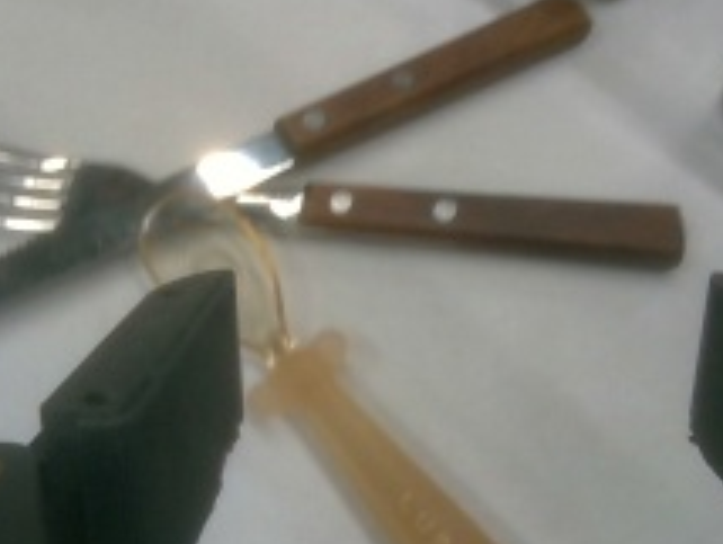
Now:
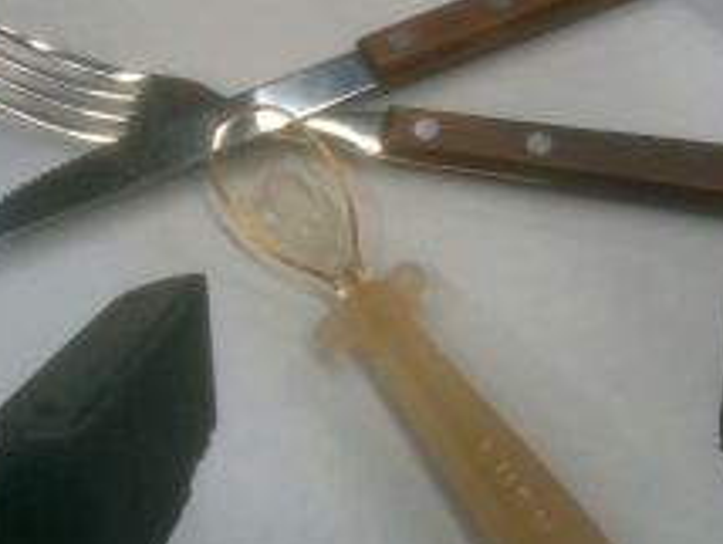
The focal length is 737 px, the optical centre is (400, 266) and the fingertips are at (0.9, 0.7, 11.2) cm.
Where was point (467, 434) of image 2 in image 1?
[389, 486]
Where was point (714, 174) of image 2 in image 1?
[603, 229]
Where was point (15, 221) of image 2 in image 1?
out of view
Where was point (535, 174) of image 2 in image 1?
[443, 238]
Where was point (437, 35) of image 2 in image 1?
[348, 113]
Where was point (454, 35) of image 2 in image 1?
[363, 112]
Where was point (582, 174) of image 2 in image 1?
[486, 236]
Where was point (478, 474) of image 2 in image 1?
[400, 524]
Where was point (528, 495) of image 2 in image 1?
[447, 539]
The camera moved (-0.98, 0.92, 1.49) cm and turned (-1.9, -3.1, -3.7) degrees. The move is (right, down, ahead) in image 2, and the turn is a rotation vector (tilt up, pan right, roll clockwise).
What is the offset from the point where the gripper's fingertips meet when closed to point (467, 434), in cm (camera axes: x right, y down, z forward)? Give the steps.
Match in image 1: (389, 486)
Lens distortion: small
With the camera's turn undone = (389, 486) rotated by (1.9, 3.1, 3.7) degrees = (416, 460)
Disparity in x = 416 - 467 = -51 px
Pixels from centre = 416 - 400 = 16 px
Depth = (focal length * move right - pixels from centre * move ahead) / disparity = (737 * (-0.98) - 16 * 1.49) / (-51) = (-722.26 - 23.84) / (-51) = -746.1 / (-51) = 14.6 cm
Right of the camera = (x - centre x) * depth / focal length = (467 - 400) * 14.6 / 737 = 1.3 cm
Down from the camera = (y - centre y) * depth / focal length = (434 - 266) * 14.6 / 737 = 3.3 cm
Offset = (right, down, depth) - fingertips = (1.3, 3.3, 14.6) - (0.9, 0.7, 11.2) = (0.4, 2.6, 3.4) cm
Is that point where the fingertips would close? no
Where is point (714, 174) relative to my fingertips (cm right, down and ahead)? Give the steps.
Match in image 1: (603, 229)
Lens distortion: small
With the camera's turn undone = (603, 229) rotated by (1.9, 3.1, 3.7) degrees = (650, 218)
Disparity in x = 650 - 714 = -64 px
Pixels from centre = 650 - 400 = 250 px
Depth = (focal length * move right - pixels from centre * move ahead) / disparity = (737 * (-0.98) - 250 * 1.49) / (-64) = (-722.26 - 372.5) / (-64) = -1094.76 / (-64) = 17.1 cm
Right of the camera = (x - centre x) * depth / focal length = (714 - 400) * 17.1 / 737 = 7.3 cm
Down from the camera = (y - centre y) * depth / focal length = (174 - 266) * 17.1 / 737 = -2.1 cm
Offset = (right, down, depth) - fingertips = (7.3, -2.1, 17.1) - (0.9, 0.7, 11.2) = (6.4, -2.8, 5.9) cm
Is that point where the fingertips would close? no
